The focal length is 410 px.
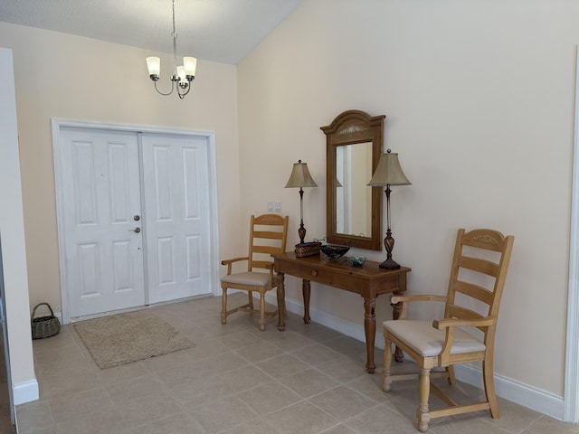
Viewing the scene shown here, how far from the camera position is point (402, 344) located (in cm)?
249

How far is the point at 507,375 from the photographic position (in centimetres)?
259

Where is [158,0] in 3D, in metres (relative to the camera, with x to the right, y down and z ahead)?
(-1.19, -1.97, 3.73)

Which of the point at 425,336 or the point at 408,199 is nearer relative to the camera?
the point at 425,336

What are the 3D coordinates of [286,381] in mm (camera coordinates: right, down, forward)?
(-22, 1160, 2906)

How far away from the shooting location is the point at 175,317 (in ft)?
14.1

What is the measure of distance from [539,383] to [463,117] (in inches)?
67.5

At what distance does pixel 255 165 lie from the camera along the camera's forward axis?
4930 mm

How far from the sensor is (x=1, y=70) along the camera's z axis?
8.16ft

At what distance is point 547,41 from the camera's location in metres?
2.32

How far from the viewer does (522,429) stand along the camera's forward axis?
2.27 metres

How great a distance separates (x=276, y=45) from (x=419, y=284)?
2.93 m

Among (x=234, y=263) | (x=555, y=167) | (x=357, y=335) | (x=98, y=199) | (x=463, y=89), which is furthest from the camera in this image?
(x=234, y=263)

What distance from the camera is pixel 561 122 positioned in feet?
7.48

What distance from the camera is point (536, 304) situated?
2.44 meters

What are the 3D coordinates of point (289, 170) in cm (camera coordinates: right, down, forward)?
(0, -50, 437)

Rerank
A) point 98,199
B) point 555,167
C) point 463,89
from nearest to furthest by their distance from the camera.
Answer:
point 555,167, point 463,89, point 98,199

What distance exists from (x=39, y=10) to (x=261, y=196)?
2.75 meters

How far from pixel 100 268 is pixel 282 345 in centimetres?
222

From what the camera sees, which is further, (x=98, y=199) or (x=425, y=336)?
(x=98, y=199)

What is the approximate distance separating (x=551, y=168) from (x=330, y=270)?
5.31 ft

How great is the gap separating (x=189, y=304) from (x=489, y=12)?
4005mm
